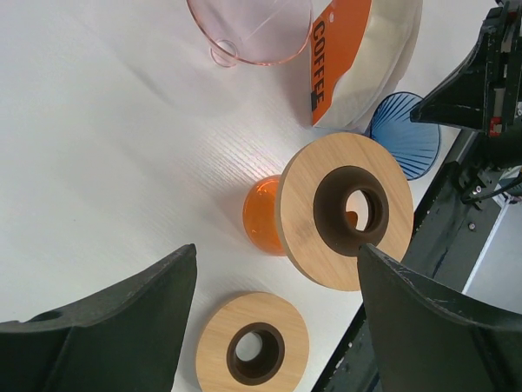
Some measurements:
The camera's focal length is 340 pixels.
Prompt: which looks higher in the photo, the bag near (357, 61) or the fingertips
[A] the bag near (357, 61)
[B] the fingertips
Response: [A] the bag near (357, 61)

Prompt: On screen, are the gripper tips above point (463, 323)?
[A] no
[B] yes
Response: [B] yes

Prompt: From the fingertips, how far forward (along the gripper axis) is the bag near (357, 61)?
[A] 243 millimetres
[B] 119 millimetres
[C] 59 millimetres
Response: [A] 243 millimetres

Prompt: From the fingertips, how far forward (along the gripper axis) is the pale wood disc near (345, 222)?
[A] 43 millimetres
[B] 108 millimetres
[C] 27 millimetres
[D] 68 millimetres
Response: [D] 68 millimetres

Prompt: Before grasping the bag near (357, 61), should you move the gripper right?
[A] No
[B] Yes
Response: [B] Yes

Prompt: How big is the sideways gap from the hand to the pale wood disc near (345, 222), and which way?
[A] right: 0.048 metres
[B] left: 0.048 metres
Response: [A] right: 0.048 metres

